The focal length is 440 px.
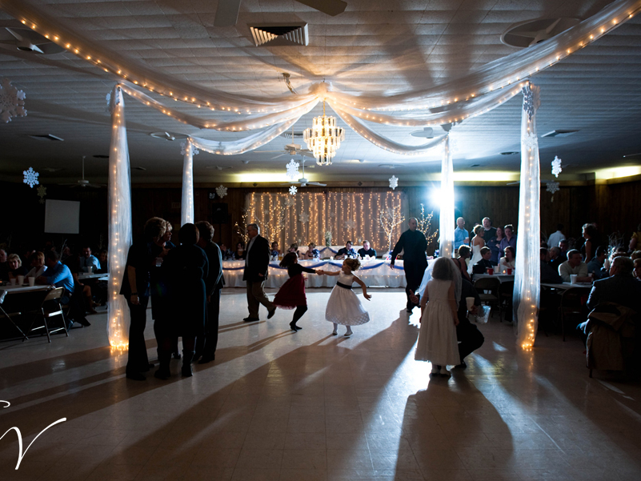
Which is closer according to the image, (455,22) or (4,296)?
(455,22)

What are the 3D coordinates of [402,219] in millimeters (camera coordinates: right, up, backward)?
(2808, 716, -15301)

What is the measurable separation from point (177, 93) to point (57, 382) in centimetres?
319

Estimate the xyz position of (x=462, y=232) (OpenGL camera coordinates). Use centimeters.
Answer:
(330, 18, -1034)

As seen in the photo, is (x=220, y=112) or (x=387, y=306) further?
(x=387, y=306)

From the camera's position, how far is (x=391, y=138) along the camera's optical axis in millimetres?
9200

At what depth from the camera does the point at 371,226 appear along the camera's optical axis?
15306 millimetres

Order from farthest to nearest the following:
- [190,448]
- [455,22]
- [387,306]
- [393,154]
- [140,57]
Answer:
[393,154]
[387,306]
[140,57]
[455,22]
[190,448]

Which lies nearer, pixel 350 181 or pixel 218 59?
pixel 218 59

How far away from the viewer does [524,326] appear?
207 inches

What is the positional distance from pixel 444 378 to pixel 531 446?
4.53 ft

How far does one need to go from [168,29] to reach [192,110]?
2.81m

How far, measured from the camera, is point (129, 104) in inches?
259

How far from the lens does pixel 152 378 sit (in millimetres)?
4212

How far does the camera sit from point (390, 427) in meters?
3.17

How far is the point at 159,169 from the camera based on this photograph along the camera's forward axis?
44.1 ft

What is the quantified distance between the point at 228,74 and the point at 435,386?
4303mm

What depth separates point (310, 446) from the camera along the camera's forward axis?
2.86 meters

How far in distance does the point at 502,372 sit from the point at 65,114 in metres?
7.26

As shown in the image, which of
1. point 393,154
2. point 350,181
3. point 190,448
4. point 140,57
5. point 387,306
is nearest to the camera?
point 190,448

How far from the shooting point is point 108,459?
106 inches

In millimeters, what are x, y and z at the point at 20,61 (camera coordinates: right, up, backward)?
(-3436, 2052, -4944)

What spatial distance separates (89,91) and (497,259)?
8.63 metres
